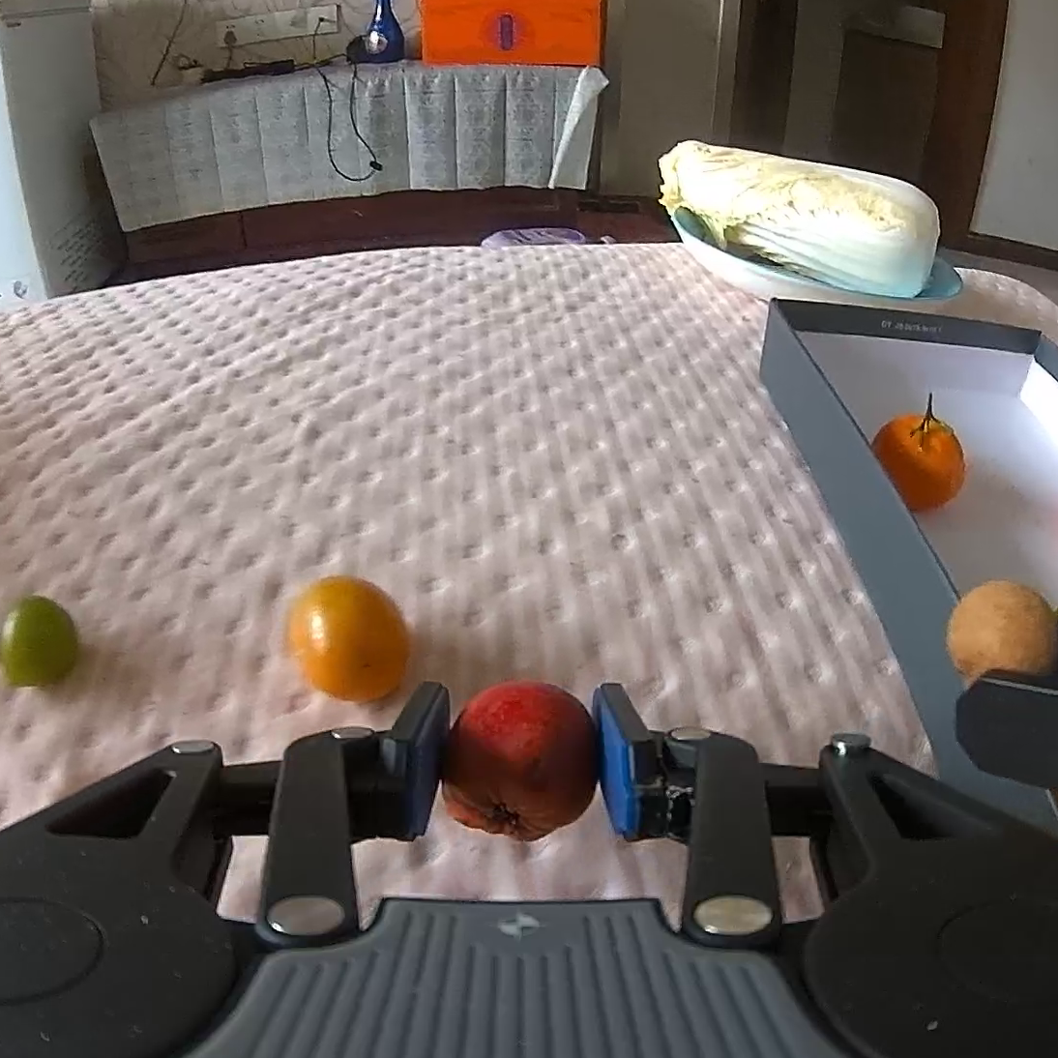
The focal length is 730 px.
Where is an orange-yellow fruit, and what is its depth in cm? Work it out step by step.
Position in the image: (347, 639)
Edge pixels: (286, 627), (410, 651)
Apparent size = √((410 − 286)² + (651 − 627)²) = 126 px
Real size ≈ 3.5 cm
Distance from the camera = focal length × real size / apparent size = 730 × 3.5 / 126 = 20.3 cm
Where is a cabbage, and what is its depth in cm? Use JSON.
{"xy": [798, 215], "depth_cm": 40.7}
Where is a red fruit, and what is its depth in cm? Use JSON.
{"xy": [520, 756], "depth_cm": 13.1}
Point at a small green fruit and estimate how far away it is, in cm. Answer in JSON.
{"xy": [33, 641], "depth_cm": 18.4}
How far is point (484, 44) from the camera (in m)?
1.383
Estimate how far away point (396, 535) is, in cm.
25.3
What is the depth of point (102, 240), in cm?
165.5
